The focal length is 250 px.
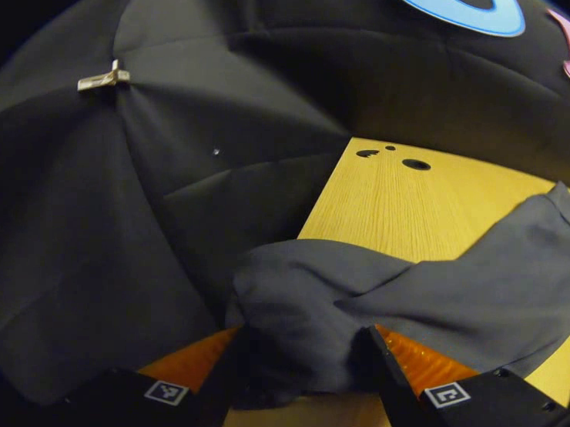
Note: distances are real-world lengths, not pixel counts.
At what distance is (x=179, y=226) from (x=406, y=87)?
0.548m

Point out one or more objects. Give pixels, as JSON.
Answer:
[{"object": "metal clip", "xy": [103, 78]}]

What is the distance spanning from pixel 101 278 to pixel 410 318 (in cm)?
44.4

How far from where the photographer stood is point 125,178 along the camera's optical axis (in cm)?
36.2

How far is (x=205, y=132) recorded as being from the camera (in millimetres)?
440

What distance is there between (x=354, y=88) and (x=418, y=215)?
342mm

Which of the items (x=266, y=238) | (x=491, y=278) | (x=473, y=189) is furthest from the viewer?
(x=266, y=238)

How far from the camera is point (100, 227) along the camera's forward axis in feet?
1.066

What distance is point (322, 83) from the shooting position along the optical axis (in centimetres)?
44.1

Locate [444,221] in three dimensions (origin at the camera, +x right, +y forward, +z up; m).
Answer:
(0.191, 0.251, -0.009)

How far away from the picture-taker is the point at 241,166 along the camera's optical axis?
19.84 inches

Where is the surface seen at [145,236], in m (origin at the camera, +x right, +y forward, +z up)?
(-0.259, 0.404, -0.044)

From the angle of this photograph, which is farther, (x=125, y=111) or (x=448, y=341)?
(x=125, y=111)

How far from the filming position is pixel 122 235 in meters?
0.365

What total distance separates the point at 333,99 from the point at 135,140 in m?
0.402

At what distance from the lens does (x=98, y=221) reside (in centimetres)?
32.3

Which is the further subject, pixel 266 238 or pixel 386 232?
pixel 266 238

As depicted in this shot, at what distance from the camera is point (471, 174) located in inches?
14.46
